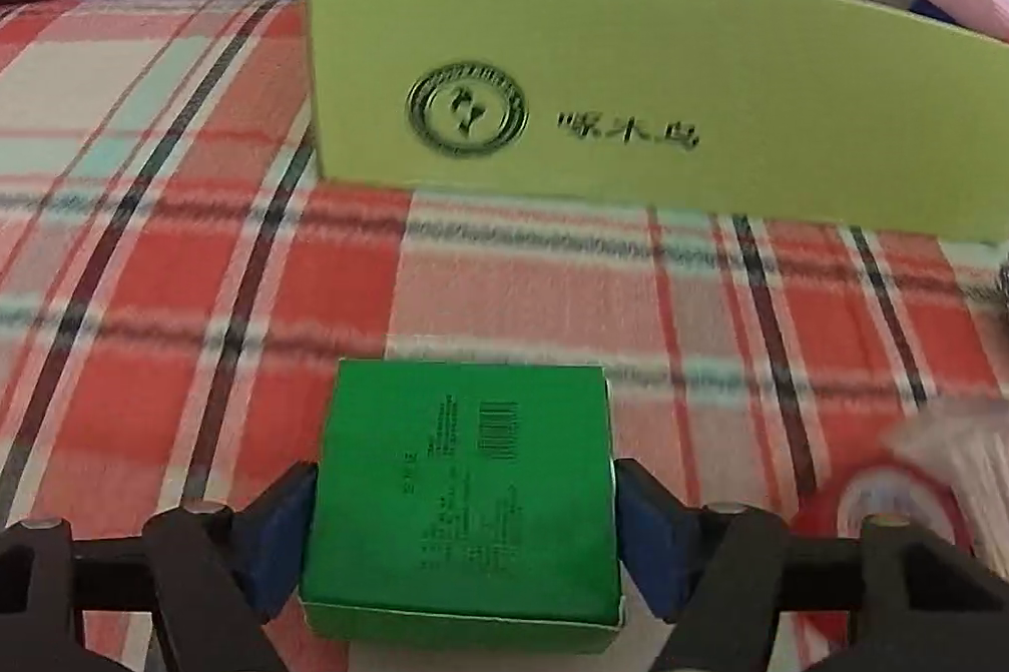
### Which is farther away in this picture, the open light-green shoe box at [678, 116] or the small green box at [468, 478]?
the open light-green shoe box

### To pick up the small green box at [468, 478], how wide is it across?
54 millimetres

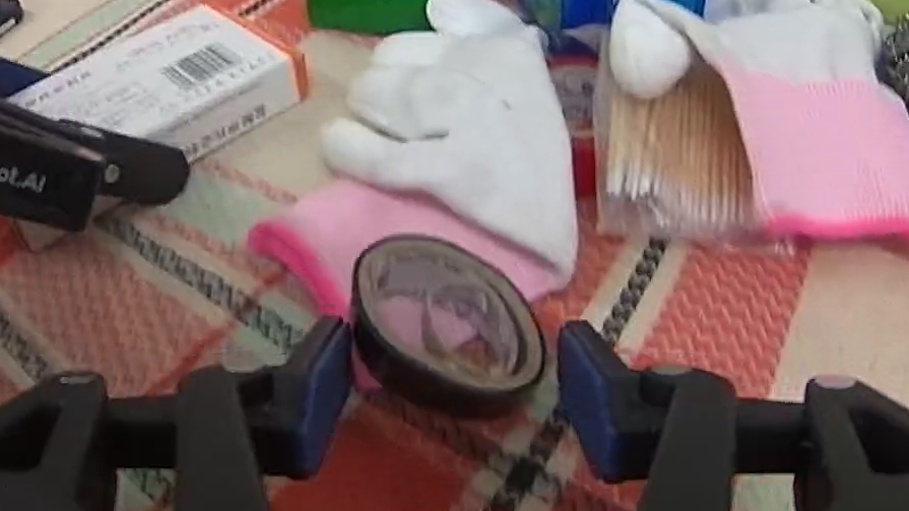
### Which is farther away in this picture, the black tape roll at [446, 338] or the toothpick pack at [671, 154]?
the toothpick pack

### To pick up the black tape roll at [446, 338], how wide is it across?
38 millimetres

